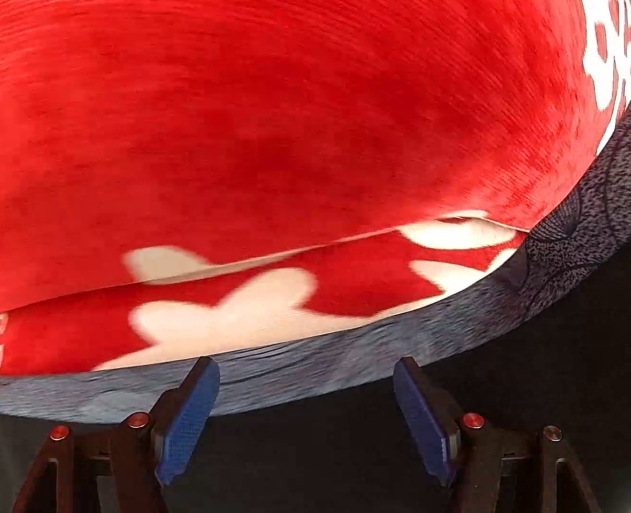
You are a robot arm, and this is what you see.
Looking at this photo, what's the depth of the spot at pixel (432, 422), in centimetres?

7.3 cm or so.

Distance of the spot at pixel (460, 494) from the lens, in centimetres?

That's 4.6 cm.

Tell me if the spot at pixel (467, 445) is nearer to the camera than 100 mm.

yep

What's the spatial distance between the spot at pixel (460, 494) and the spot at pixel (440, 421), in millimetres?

About 26 mm.

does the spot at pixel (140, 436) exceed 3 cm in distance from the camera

yep

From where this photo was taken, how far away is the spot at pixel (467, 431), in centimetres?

Looks like 6.6 cm.

